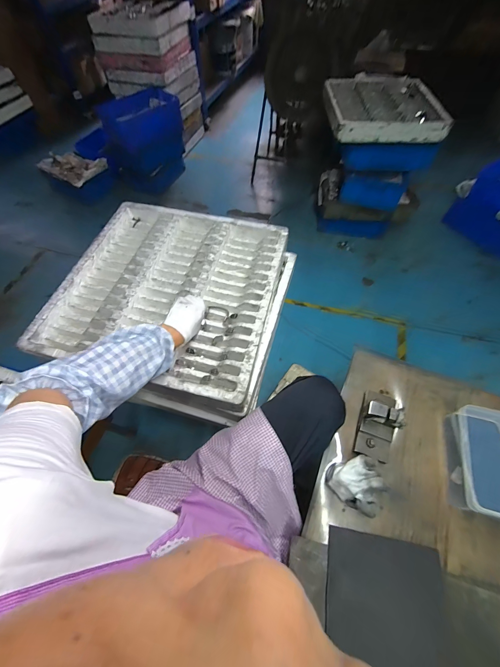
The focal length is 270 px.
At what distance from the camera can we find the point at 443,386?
1.955ft

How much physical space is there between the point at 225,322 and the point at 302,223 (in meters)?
1.781

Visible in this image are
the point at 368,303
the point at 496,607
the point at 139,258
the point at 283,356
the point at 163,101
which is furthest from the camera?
the point at 163,101

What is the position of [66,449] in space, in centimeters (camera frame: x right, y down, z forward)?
(-17.4, 11.0, 25.7)

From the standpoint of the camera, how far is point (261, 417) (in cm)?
52.8

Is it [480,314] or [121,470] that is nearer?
[121,470]

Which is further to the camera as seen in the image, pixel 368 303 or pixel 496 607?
pixel 368 303

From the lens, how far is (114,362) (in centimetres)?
44.4

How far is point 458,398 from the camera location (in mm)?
592

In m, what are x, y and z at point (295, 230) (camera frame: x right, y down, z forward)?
(0.337, -0.761, 1.997)

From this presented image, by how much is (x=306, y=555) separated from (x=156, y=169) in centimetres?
274.7

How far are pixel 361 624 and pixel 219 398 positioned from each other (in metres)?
0.418

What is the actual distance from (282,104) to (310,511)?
2706 mm

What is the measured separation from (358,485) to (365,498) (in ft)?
0.073

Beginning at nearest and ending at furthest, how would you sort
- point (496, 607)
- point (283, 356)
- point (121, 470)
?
point (496, 607) → point (121, 470) → point (283, 356)

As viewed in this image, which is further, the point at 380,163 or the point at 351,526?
the point at 380,163

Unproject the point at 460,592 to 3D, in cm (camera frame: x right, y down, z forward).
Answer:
(34.0, 41.9, 43.8)

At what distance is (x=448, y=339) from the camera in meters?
1.626

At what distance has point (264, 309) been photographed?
671 millimetres

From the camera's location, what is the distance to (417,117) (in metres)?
1.403

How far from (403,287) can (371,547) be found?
173.7 cm

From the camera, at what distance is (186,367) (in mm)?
623

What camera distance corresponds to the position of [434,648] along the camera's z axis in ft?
1.333
